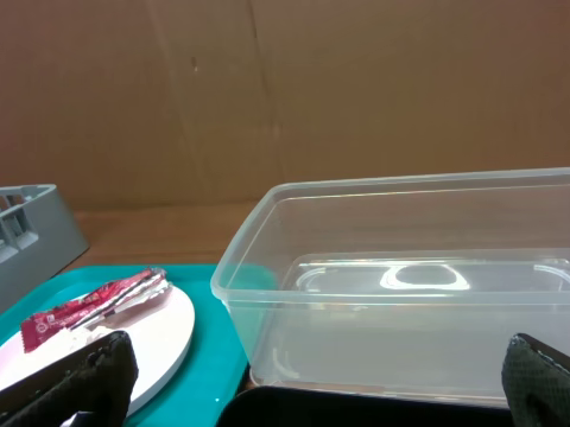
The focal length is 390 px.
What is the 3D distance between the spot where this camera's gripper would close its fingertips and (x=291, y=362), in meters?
0.204

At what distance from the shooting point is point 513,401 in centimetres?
8.6

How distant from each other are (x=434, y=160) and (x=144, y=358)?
1.508 feet

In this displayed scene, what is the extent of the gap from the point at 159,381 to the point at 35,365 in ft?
0.468

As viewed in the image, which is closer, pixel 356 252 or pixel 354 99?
pixel 356 252

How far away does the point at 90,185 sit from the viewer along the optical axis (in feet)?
2.380

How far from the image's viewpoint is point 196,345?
1.206ft

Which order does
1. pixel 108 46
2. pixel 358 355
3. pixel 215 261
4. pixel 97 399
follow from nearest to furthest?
pixel 97 399
pixel 358 355
pixel 215 261
pixel 108 46

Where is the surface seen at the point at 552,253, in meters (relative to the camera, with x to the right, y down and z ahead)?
(0.270, 0.040, 0.365)

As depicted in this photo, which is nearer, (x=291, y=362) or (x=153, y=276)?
(x=291, y=362)

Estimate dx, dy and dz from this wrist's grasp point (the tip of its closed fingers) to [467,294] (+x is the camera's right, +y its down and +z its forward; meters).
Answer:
(0.097, 0.013, 0.119)

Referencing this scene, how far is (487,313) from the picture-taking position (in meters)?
0.215

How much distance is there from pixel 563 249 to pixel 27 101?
0.800m

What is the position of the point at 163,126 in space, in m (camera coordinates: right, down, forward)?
(-0.194, -0.140, 0.635)

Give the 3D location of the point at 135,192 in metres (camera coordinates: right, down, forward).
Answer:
(-0.264, -0.037, 0.710)

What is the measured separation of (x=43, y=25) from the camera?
0.602 metres

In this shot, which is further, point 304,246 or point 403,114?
point 403,114

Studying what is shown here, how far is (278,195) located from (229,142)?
0.253 meters

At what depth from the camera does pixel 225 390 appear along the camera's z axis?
314 mm

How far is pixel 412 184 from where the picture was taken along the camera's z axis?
0.374m

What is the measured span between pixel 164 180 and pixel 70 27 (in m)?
0.262

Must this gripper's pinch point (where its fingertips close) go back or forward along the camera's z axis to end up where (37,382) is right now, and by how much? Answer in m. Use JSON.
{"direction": "back", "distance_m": 0.024}

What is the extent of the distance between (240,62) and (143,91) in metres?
0.168

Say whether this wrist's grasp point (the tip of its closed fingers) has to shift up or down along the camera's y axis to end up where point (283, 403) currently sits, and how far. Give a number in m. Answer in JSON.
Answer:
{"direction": "down", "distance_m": 0.093}

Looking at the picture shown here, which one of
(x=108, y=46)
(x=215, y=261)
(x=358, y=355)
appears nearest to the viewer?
(x=358, y=355)

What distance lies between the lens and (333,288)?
399mm

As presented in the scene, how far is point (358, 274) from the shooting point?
1.347 ft
